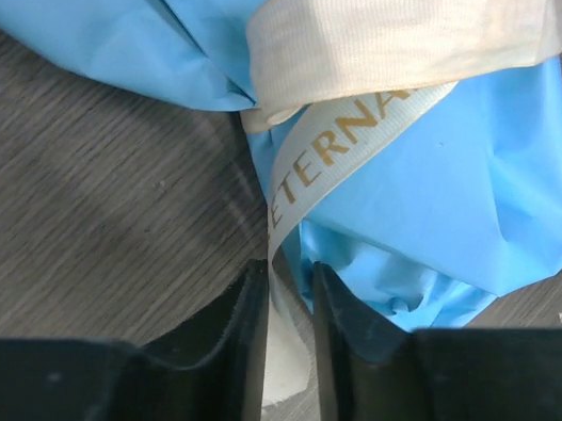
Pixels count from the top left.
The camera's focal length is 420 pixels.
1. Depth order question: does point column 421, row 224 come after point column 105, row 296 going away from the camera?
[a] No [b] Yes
a
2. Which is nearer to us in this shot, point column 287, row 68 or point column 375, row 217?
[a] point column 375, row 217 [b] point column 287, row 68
b
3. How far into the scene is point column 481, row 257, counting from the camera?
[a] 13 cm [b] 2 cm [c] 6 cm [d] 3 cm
a
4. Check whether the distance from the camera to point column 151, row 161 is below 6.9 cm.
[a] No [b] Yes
a
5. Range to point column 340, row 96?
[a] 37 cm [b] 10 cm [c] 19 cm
b
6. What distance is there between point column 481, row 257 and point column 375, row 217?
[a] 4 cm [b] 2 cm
a
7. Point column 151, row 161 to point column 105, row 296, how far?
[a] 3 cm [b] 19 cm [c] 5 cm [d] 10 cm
c
